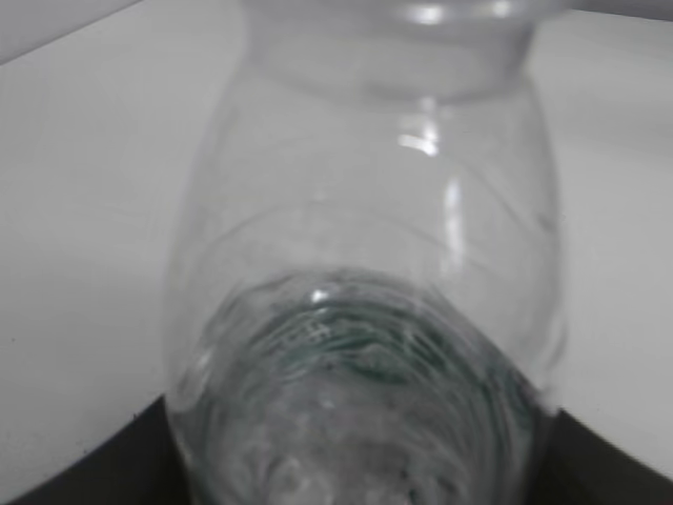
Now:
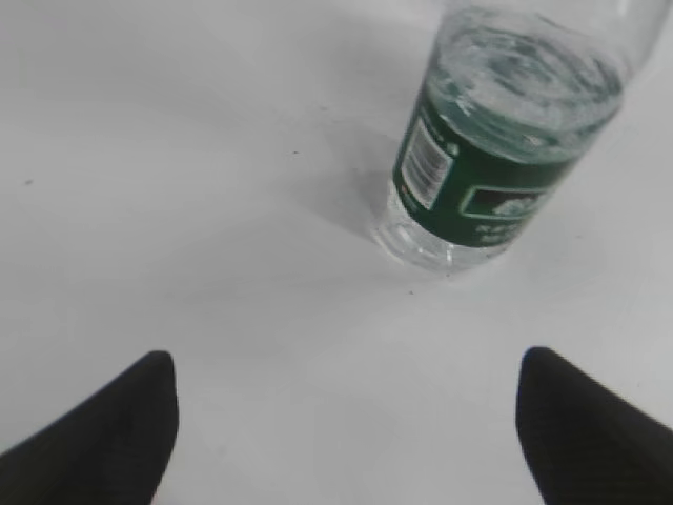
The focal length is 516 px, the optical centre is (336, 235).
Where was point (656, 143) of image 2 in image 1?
[617, 381]
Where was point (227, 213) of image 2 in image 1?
out of view
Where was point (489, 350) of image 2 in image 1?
out of view
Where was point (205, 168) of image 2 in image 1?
out of view
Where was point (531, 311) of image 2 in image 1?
out of view
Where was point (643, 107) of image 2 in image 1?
[585, 326]
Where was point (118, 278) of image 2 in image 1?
out of view
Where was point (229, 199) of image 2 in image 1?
out of view
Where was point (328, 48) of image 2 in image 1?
[150, 304]
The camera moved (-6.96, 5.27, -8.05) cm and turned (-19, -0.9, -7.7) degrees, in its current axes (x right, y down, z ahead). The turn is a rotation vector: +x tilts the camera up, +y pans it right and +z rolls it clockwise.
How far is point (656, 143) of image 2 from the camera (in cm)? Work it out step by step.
Match in image 1: (617, 381)
Lens distortion: small
Without the rotation = (617, 381) rotated by (19, 0.9, 7.7) degrees = (604, 242)
Disparity in y = 242 - 143 = 99 px
Pixels from centre = 242 - 235 = 7 px
Depth = (focal length * move down - pixels from centre * move ahead) / disparity = (516 * 5.27 - 7 * (-8.05)) / 99 = (2719.32 - (-56.35)) / 99 = 2775.67 / 99 = 28.0 cm
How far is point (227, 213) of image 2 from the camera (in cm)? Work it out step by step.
Match in image 1: out of view, so can't triangulate
Estimated depth: about 23.5 cm
